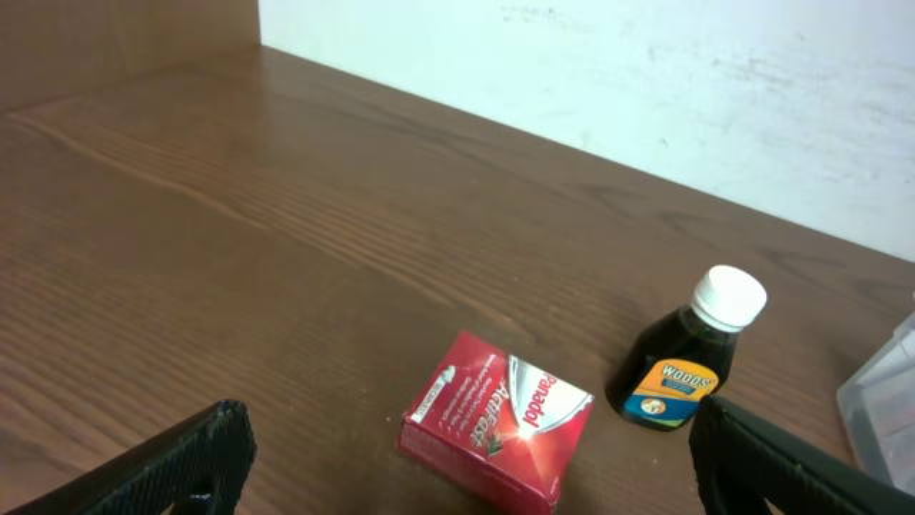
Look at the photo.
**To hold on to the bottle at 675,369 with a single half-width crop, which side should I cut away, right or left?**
left

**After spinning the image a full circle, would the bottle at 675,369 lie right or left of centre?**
right

